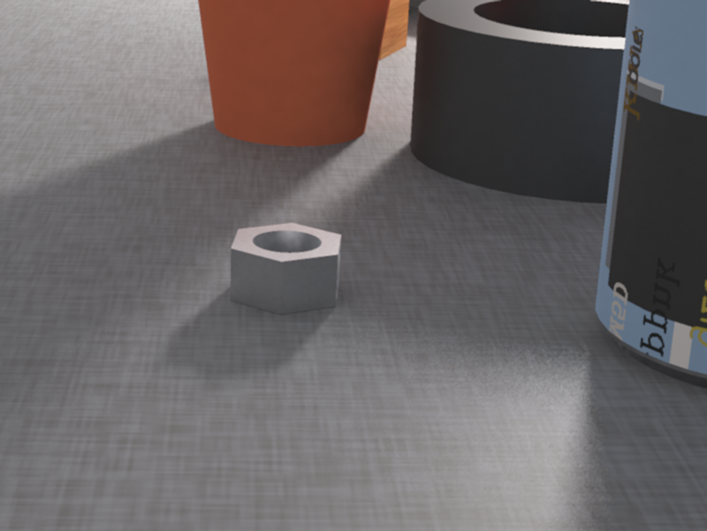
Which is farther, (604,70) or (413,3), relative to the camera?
(413,3)

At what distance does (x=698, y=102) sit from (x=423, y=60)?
183 mm

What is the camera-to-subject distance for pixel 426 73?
45.4 centimetres

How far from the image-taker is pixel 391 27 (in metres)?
0.63

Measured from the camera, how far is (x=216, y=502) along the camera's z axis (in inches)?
9.65

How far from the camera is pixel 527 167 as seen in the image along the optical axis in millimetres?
430

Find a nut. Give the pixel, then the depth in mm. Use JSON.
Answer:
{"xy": [285, 273], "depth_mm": 326}

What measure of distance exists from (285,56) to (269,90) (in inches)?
0.53

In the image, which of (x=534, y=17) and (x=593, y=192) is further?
(x=534, y=17)

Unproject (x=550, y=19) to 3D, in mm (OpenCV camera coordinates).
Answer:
(71, -89, 503)

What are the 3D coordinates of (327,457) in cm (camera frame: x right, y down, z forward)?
(-0.5, 3.6, 26.3)

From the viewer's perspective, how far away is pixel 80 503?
24.3 centimetres

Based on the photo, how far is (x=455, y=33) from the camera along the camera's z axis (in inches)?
17.12

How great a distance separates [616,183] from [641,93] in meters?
0.02

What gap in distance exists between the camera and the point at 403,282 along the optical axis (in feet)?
1.16

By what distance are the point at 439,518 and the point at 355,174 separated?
21.6 centimetres

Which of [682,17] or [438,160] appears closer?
[682,17]

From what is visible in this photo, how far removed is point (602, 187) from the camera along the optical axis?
427mm
